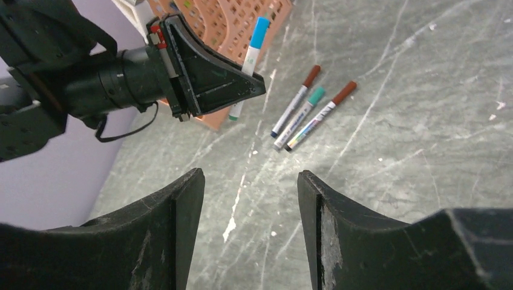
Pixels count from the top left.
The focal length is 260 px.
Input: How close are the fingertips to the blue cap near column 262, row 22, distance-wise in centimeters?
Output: 18.3 centimeters
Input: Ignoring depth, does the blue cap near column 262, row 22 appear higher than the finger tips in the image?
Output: yes
